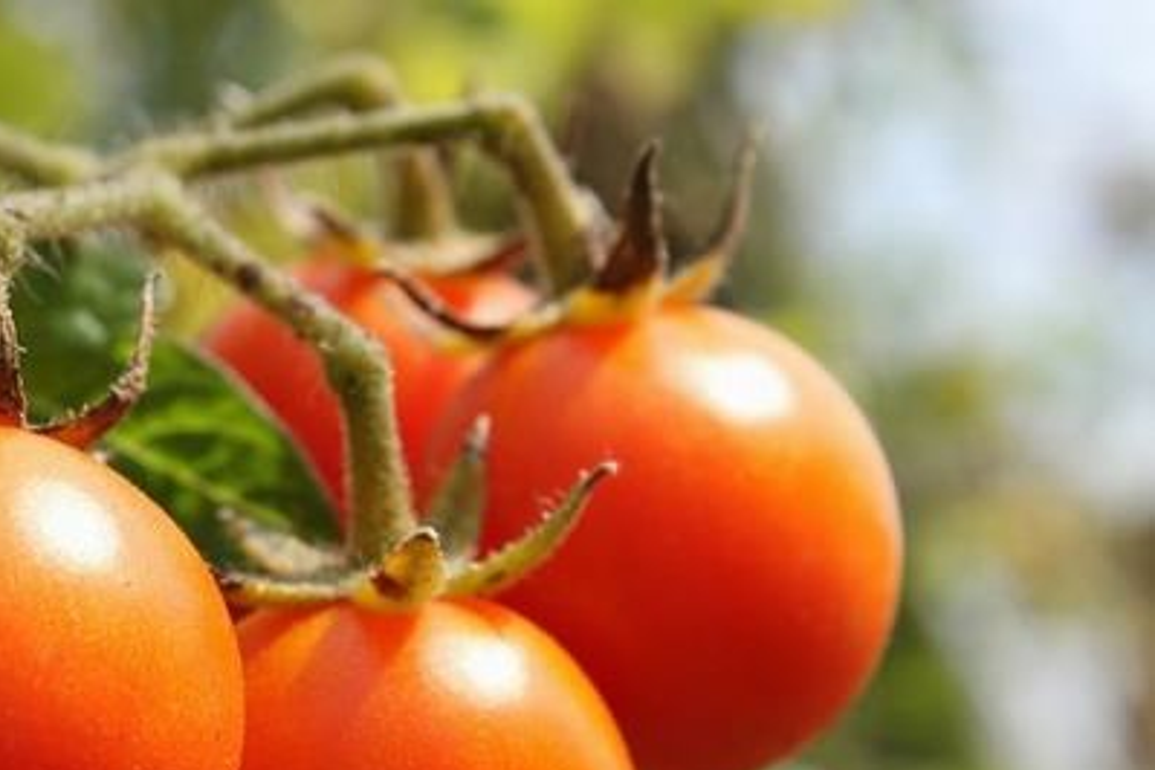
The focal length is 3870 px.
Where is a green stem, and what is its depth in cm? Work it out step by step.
Position in the image: (264, 288)
Opposite edges: (85, 183), (409, 496)
Size in pixels = sqrt((409 - 85)**2 + (496 - 183)**2) = 450 px
Real size ~ 2.6 cm
Depth = focal length * real size / size in pixels = 3870 * 2.6 / 450 = 22.4 cm
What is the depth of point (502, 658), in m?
0.214
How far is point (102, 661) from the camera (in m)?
0.198
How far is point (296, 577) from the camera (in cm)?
22.3
